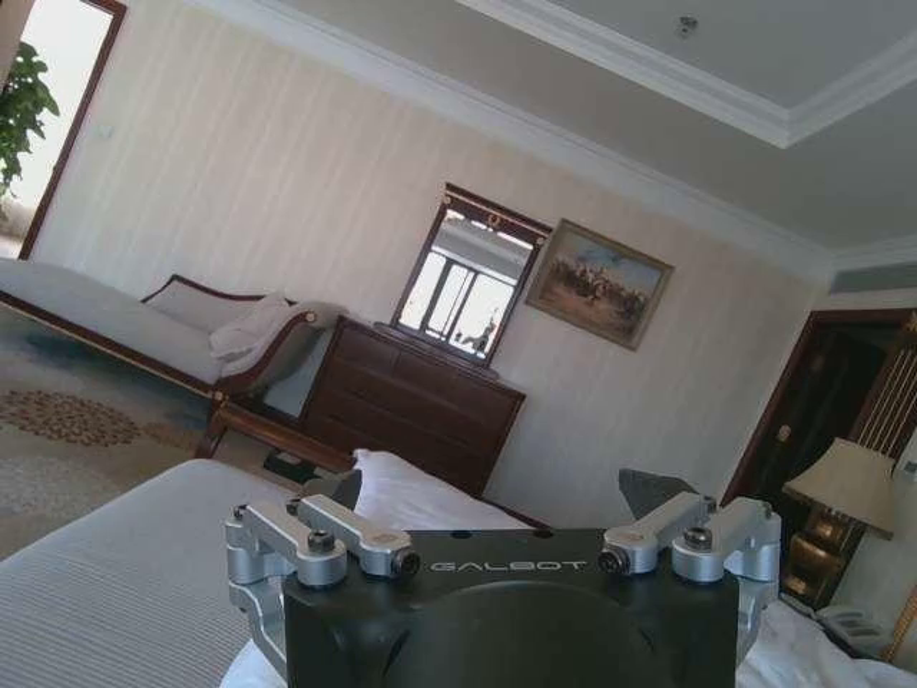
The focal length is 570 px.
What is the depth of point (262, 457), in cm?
309.5
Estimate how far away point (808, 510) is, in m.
3.351
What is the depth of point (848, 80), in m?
2.234
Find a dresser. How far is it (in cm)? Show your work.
Pixel: (390, 394)
Edges: (318, 371), (501, 446)
Apparent span = √((501 - 318)² + (446 - 371)²) = 198 px
True span ≈ 114.1 cm
Distance from the camera = focal length × true span / apparent span = 570 × 114.1 / 198 = 328.5 cm
